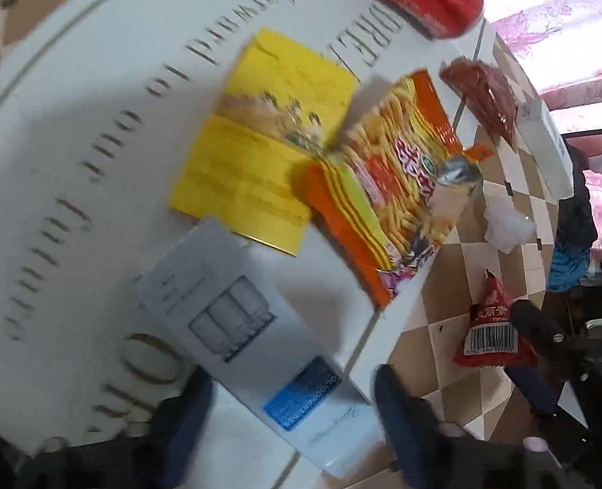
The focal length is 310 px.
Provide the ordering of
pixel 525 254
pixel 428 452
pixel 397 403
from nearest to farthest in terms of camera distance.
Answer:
pixel 428 452 < pixel 397 403 < pixel 525 254

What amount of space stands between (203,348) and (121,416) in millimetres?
56

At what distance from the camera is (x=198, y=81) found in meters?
0.110

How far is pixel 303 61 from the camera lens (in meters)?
0.129

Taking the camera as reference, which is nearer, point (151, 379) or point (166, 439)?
point (166, 439)

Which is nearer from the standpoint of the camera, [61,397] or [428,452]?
[428,452]

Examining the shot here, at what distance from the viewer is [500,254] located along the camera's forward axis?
192 mm

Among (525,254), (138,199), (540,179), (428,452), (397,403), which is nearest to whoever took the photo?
(428,452)

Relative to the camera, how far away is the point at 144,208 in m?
0.101

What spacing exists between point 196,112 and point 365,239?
0.089 meters

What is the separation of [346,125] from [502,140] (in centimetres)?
16.8

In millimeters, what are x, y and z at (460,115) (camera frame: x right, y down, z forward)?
(112, -95, 183)

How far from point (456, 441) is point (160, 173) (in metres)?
0.127

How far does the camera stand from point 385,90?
152 mm

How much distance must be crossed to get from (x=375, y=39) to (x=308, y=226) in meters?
0.132

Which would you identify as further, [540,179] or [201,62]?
[540,179]

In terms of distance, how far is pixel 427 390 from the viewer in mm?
154

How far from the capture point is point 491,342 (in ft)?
0.505

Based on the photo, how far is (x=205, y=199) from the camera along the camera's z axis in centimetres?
10.9

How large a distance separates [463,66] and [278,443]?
274mm

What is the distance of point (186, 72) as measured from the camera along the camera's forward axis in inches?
4.27

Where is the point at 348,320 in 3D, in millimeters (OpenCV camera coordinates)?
(21, 34, 132)

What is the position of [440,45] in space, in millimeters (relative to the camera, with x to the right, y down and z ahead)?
(108, -161, 185)
